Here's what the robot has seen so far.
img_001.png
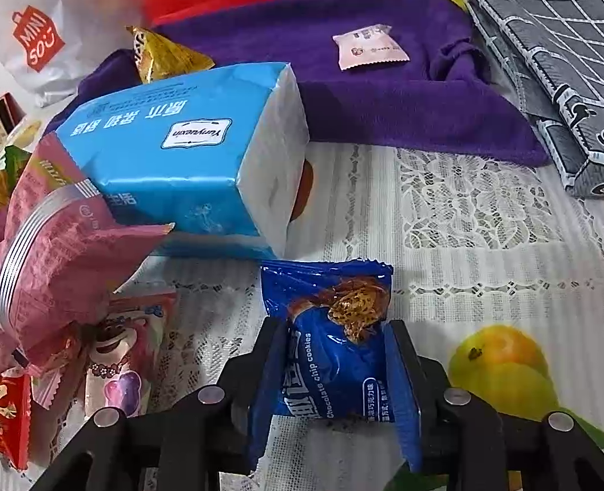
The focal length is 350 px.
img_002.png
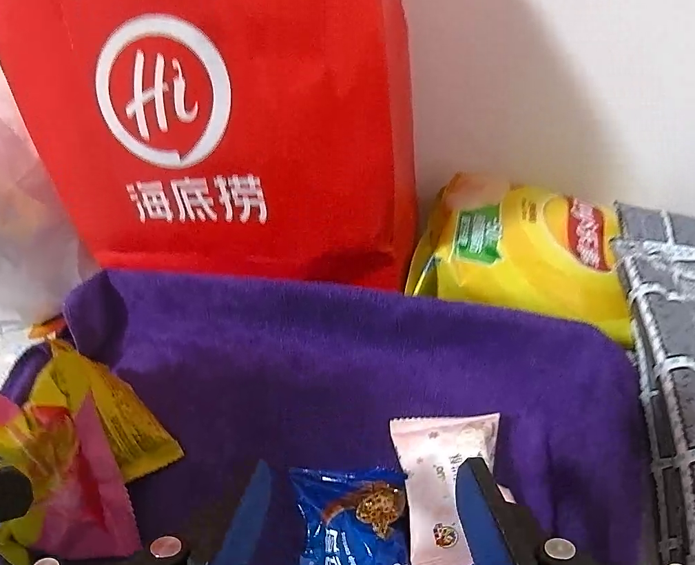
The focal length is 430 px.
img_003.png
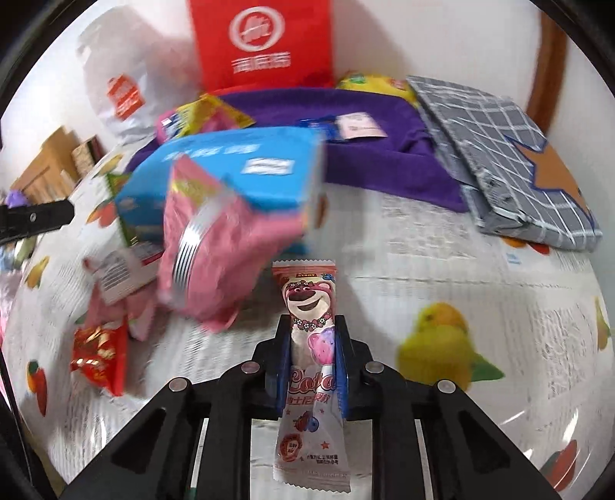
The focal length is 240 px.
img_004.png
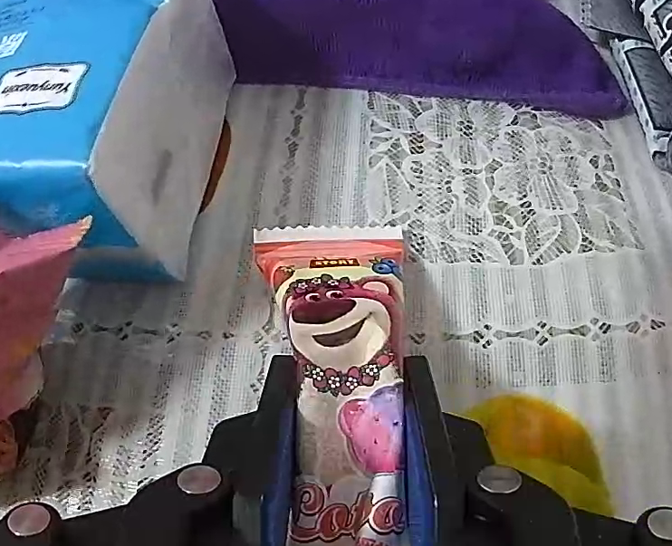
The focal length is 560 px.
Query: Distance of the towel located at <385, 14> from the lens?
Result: 157 millimeters.
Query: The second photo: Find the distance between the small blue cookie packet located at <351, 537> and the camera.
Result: 147 millimeters.
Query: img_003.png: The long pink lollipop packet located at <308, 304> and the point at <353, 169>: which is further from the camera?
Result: The point at <353, 169>.
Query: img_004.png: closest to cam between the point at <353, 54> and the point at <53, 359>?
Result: The point at <53, 359>.
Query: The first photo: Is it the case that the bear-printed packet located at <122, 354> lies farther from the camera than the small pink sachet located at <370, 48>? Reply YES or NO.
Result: NO.
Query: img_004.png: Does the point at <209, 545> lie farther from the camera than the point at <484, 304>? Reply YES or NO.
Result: NO.
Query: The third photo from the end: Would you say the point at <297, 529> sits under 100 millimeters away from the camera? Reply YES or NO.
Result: NO.
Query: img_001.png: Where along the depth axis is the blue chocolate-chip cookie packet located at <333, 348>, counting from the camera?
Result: 107 millimeters.
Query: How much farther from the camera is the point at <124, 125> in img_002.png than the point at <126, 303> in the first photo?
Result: 53 millimeters.
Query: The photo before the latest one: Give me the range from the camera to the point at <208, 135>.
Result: 156 millimeters.
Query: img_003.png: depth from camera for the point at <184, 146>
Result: 151 millimeters.
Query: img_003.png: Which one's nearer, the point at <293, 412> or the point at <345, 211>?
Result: The point at <293, 412>.
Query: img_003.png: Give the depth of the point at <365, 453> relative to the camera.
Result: 87 millimeters.
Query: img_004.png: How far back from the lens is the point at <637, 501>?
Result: 105 millimeters.
